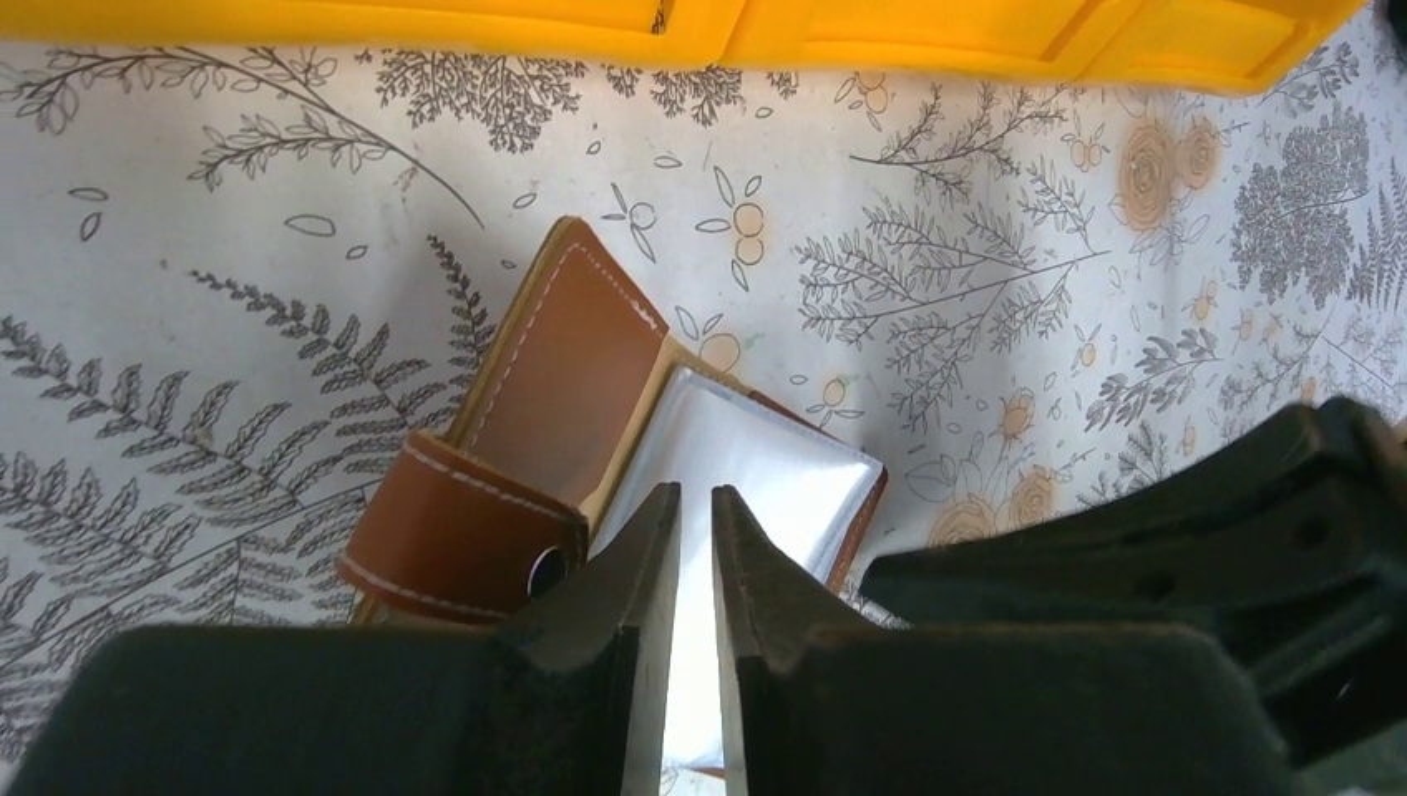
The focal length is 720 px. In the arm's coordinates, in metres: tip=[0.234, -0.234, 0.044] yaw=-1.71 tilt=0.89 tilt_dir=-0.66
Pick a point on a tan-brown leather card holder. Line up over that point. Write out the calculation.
Tan-brown leather card holder: at (530, 435)
Where the gripper would land: (644, 473)
Gap right in the picture ≈ -0.033 m
Gap up in the picture ≈ 0.016 m
Picture right, in the arm's axes = (cos(yaw), sin(yaw)) = (cos(-1.71), sin(-1.71)) = (-0.139, -0.990)
Picture up, in the arm's axes = (-sin(yaw), cos(yaw)) = (0.990, -0.139)
Move = gap right × picture right + gap up × picture up = -0.033 × (-0.139, -0.990) + 0.016 × (0.990, -0.139) = (0.020, 0.030) m
Target = tip + move = (0.234, -0.234) + (0.020, 0.030) = (0.254, -0.204) m
Distance to move = √(0.020² + 0.030²) = 0.036 m
Lined up before the move (within 0.02 m)? 0.036 ≥ 0.02, so no
